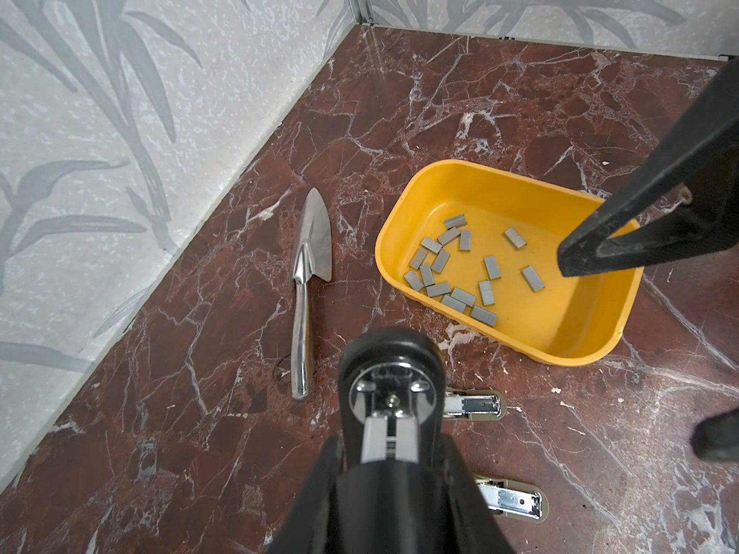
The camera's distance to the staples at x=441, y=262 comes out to 378 millimetres.
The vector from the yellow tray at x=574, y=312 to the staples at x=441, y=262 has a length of 153 millimetres.
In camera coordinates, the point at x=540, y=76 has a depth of 456 millimetres.
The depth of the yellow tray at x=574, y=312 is 314 millimetres.
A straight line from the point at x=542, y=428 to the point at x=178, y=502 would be 404 millimetres long.
